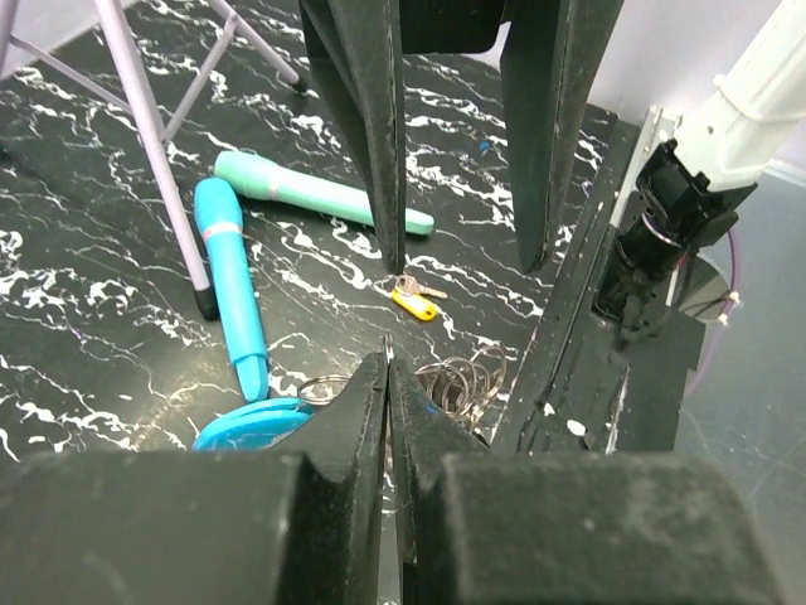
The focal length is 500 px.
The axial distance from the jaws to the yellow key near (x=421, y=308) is 0.228m.
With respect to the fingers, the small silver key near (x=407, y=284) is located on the right.
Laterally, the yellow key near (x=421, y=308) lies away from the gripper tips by 0.028m right.
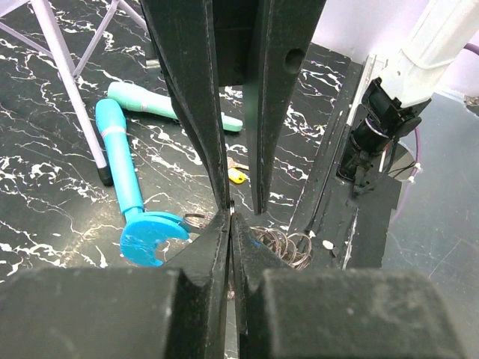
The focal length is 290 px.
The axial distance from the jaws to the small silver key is 0.255m.
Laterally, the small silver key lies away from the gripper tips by 0.003m right.
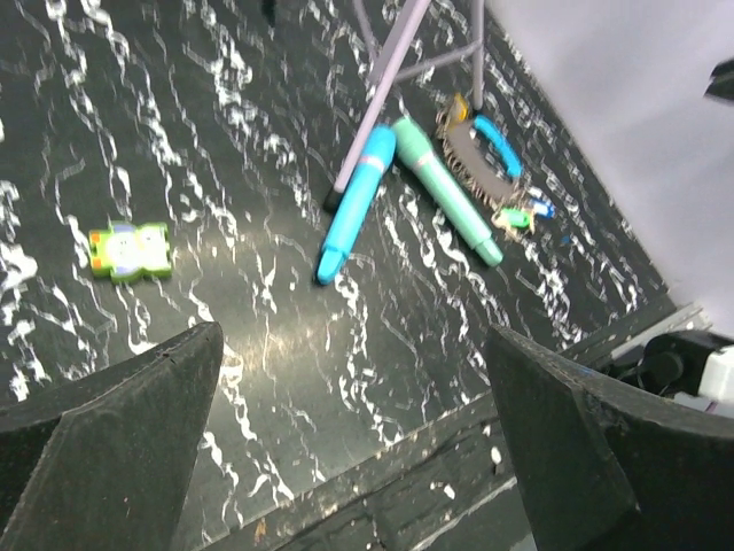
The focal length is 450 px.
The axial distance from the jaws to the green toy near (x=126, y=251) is 0.210m.
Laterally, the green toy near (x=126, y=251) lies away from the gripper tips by 0.220m left.
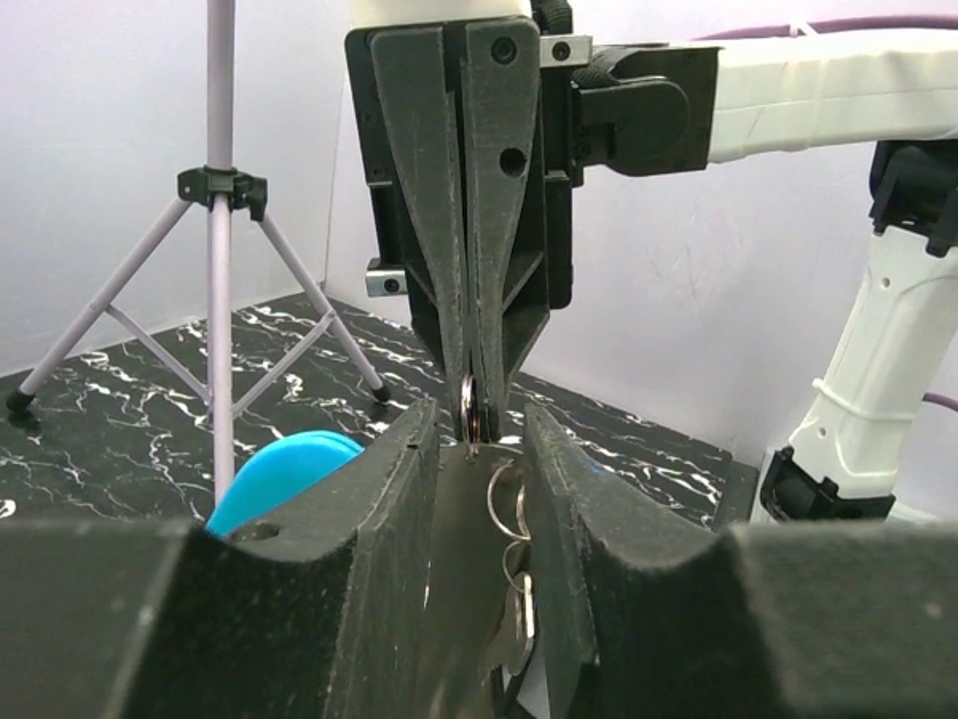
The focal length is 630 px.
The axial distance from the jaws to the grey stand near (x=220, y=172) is 0.332m.
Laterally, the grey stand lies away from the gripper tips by 0.208m left.
